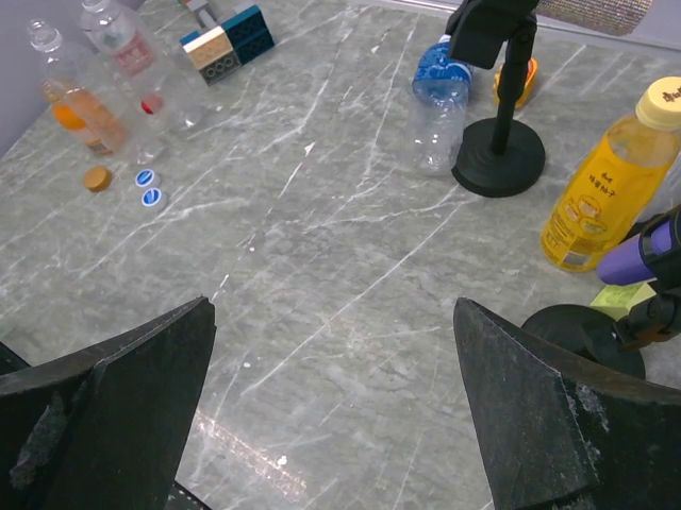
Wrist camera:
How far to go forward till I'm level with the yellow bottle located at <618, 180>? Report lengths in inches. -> 6.1 inches.
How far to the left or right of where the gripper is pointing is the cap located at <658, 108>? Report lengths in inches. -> Right 7.7 inches.
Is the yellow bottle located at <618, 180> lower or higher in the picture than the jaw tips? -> Higher.
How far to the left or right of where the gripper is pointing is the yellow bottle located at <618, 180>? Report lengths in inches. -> Right 8.0 inches.
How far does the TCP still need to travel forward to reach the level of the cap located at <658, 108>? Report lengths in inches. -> 6.0 inches.
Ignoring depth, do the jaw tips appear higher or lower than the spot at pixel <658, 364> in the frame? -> Higher.
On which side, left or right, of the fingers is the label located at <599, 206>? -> Right.
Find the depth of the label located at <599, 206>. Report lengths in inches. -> 13.0 inches.
